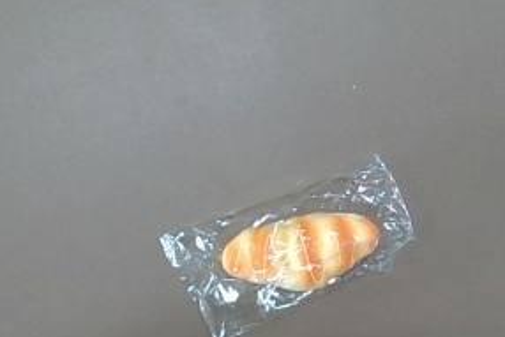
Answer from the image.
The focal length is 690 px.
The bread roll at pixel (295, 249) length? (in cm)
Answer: 13.9 cm
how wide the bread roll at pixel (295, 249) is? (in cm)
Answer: 6.5 cm
